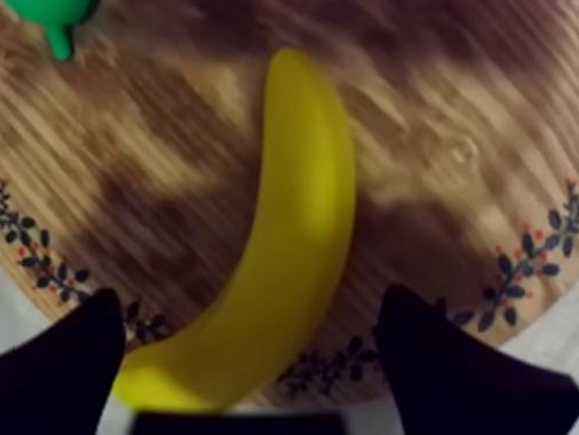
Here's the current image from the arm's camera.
- please estimate depth for the banana at (289, 221)
a: 3 centimetres
b: 12 centimetres
c: 1 centimetre
d: 6 centimetres
- b
- Is the distance from the camera to the spot at (264, 191) smaller than the distance from the camera to the spot at (400, 268)?
a: Yes
b: No
- a
- So is the spot at (485, 268) further from the camera than 10 centimetres, would you say?
a: No
b: Yes
- b
- Determine the distance from the spot at (477, 280) to the spot at (147, 216).
a: 12 centimetres
b: 26 centimetres
c: 18 centimetres
- a
